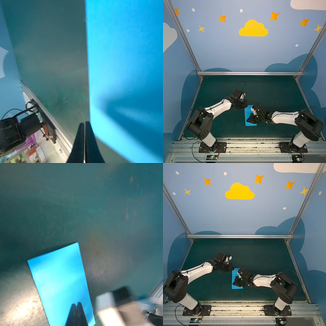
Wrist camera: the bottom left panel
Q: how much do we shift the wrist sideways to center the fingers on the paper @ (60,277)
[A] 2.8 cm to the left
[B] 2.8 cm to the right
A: [A] 2.8 cm to the left
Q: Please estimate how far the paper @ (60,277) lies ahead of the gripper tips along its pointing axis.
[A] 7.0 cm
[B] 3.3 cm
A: [A] 7.0 cm
